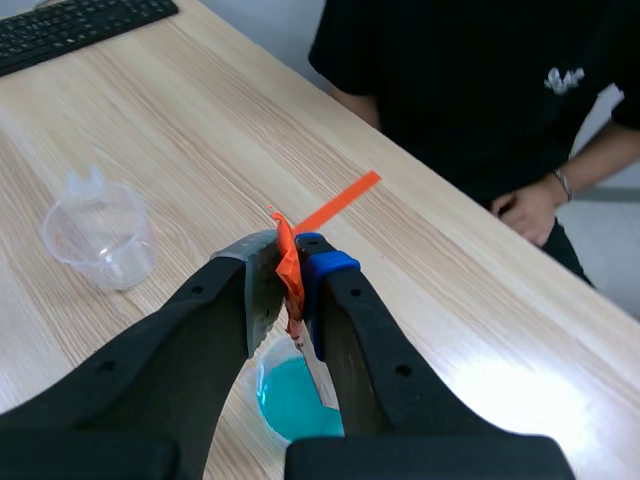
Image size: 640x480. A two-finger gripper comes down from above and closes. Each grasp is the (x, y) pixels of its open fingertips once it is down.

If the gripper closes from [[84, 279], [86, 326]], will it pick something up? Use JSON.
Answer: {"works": false, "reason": "finger_hits_object"}

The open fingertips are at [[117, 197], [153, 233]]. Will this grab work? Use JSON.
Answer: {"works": false, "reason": "too_narrow"}

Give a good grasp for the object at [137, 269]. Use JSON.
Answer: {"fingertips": [[109, 227], [157, 200]]}

